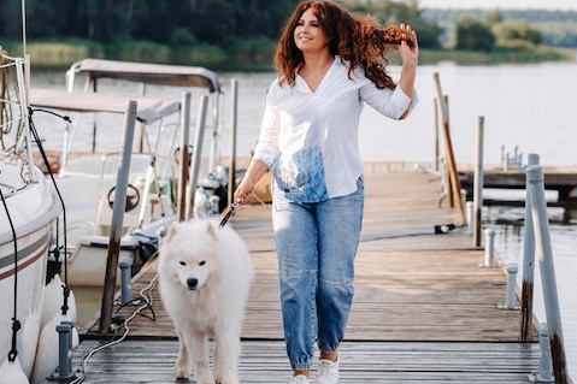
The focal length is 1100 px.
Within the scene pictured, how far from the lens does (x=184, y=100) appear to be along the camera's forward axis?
13205 millimetres

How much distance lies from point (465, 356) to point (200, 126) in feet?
24.6

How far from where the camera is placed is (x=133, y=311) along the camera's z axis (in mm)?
8174

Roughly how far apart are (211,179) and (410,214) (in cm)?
415

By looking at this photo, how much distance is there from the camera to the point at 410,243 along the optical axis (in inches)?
468

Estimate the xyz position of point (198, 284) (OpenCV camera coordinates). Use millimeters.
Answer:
(-449, 461, 5455)

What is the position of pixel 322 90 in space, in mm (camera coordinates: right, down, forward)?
(170, -511, 5546)

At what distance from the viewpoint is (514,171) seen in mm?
20226

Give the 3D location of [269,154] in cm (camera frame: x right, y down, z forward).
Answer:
(-10, -19, 569)

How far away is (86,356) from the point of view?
22.2 ft

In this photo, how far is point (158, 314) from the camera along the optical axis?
8.02 m

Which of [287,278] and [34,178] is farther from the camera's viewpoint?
[34,178]

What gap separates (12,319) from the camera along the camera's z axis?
6.76 m

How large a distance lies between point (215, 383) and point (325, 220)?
1120 millimetres

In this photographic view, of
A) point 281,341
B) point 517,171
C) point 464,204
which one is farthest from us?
point 517,171

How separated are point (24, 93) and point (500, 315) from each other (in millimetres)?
3817

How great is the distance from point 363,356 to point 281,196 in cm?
165

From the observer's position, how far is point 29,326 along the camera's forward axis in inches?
289

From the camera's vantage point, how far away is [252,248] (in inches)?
469

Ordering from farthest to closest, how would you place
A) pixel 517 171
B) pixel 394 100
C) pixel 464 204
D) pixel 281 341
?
1. pixel 517 171
2. pixel 464 204
3. pixel 281 341
4. pixel 394 100

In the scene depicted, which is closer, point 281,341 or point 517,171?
point 281,341

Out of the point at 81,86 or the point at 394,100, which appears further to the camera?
the point at 81,86

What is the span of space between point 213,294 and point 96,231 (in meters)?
8.29
